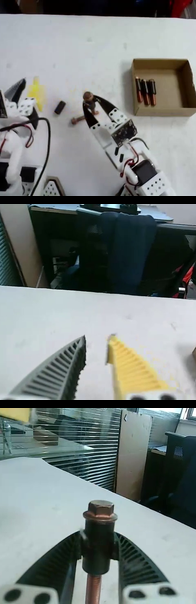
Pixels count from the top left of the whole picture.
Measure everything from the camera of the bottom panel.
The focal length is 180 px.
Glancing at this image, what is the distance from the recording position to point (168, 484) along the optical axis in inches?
23.73

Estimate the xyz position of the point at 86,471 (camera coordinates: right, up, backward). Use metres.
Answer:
(-0.064, 0.188, -1.020)

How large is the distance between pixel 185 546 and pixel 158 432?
4.285ft

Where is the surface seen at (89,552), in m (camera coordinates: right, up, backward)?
(-0.005, -0.031, -0.122)

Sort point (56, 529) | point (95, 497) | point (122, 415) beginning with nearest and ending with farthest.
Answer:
point (56, 529), point (95, 497), point (122, 415)

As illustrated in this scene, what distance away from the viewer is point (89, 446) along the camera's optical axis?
982 millimetres

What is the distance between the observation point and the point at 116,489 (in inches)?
46.60

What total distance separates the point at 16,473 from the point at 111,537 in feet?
1.79

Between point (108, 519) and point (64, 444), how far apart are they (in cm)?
84.5

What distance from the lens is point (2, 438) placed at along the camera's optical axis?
2.256ft

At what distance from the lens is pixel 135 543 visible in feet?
1.15

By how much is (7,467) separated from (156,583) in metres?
0.65

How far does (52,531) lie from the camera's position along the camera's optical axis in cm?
35.4

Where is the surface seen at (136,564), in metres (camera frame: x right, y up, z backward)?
(0.020, -0.030, -0.096)

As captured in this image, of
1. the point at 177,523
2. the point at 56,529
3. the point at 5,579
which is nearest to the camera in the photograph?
the point at 5,579

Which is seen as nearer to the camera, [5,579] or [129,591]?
[129,591]

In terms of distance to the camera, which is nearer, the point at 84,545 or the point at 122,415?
the point at 84,545

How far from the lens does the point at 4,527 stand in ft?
1.13

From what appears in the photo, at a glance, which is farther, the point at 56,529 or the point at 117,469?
the point at 117,469

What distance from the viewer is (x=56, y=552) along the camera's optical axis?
0.11m

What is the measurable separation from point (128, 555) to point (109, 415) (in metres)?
1.02

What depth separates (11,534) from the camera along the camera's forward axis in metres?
0.33

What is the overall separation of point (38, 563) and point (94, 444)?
3.186ft
